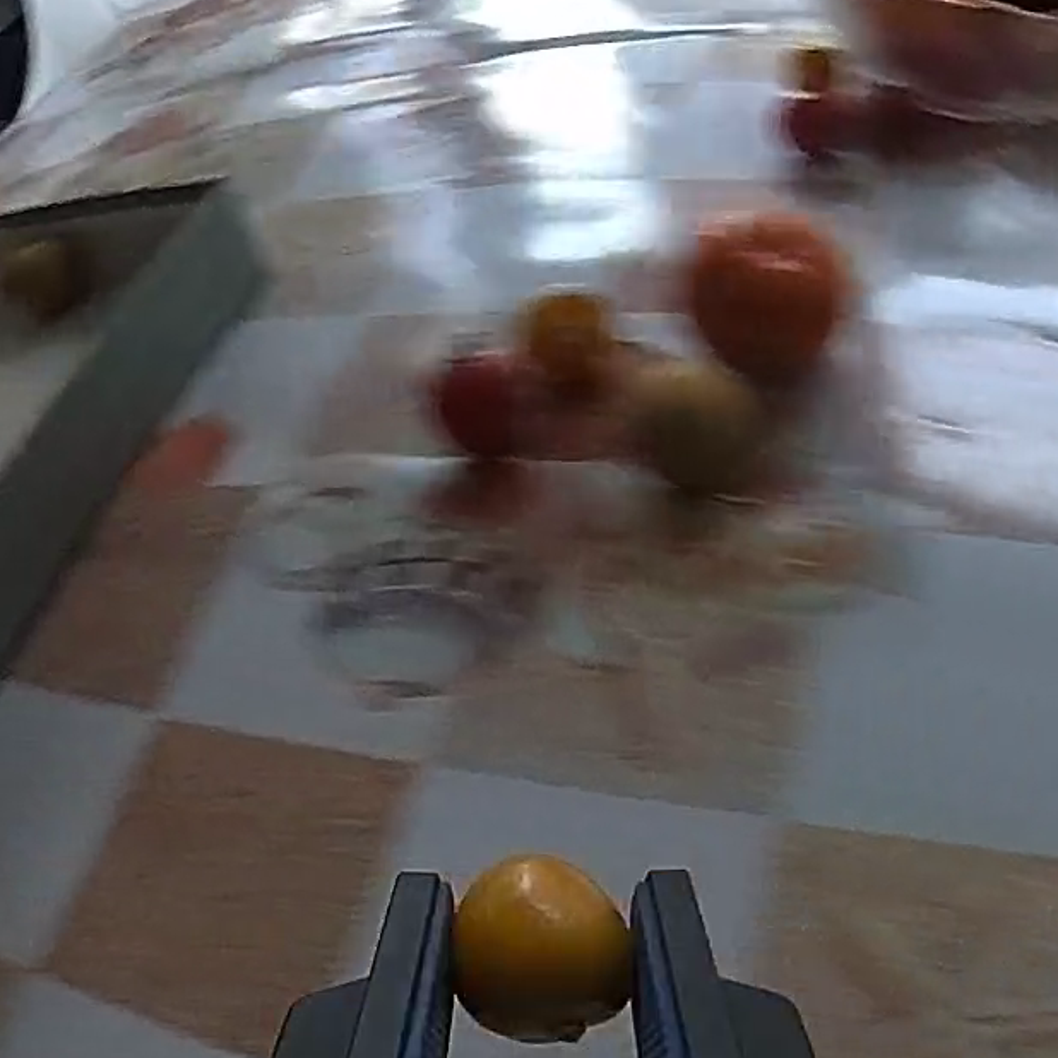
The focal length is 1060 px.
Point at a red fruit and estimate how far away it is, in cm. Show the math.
Position in the image: (480, 389)
Endpoints: (476, 351), (476, 457)
Size in the image = 457 − 351 = 106 px
Actual size ≈ 2.3 cm
Distance = focal length × actual size ÷ size in the image = 1060 × 2.3 ÷ 106 = 23.0 cm
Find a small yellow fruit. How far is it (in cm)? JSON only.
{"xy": [546, 969], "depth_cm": 10.4}
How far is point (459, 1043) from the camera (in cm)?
16.1
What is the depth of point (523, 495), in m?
0.22
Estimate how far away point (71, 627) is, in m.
0.24
